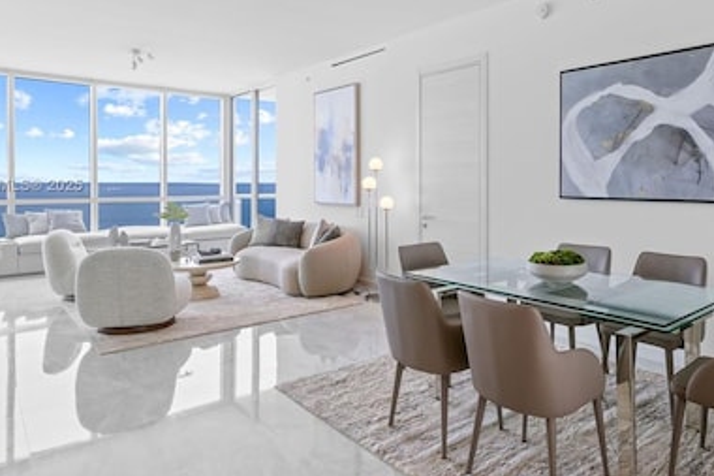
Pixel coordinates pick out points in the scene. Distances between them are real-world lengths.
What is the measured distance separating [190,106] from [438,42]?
18.9ft

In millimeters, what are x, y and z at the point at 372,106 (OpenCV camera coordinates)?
(206, -1528, 6058)

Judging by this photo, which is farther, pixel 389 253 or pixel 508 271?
pixel 389 253

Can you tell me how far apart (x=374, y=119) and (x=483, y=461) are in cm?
432

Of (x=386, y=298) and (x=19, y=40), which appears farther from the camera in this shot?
(x=19, y=40)

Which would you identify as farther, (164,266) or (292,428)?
(164,266)

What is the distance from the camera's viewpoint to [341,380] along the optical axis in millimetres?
3511

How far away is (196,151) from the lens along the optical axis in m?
9.49

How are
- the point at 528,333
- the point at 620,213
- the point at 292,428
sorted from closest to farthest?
the point at 528,333 < the point at 292,428 < the point at 620,213

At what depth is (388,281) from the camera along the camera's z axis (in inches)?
105

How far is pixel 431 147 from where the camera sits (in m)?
5.23

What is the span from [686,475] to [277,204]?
676 cm

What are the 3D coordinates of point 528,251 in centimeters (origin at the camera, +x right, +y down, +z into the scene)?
(144, 11, 427)

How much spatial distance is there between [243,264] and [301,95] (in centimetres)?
245

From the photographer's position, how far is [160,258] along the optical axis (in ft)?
15.5

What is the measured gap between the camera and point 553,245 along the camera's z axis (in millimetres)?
4075

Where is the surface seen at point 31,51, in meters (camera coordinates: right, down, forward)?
(-3.89, -2.31, 7.02)

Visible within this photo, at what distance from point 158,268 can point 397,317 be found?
8.95 ft

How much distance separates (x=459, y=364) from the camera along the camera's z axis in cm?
256

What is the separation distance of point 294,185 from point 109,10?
3301 millimetres

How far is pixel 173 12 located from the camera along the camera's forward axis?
510 centimetres

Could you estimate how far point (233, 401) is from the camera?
3.33m

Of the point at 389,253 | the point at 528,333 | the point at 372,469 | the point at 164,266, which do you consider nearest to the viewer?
the point at 528,333
